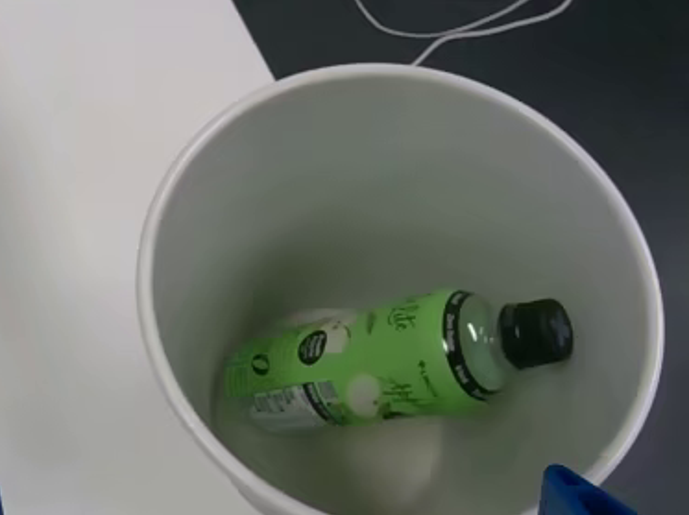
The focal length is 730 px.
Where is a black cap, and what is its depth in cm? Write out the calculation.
Position in the image: (532, 335)
Endpoints: (502, 339), (570, 325)
Size in pixels = √((570 − 502)² + (339 − 325)²) = 69 px
Actual size ≈ 3.1 cm
Distance from the camera = focal length × actual size ÷ size in pixels = 730 × 3.1 ÷ 69 = 32.8 cm
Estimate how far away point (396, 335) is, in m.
0.350
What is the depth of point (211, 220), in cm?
34.7
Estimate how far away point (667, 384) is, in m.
1.300
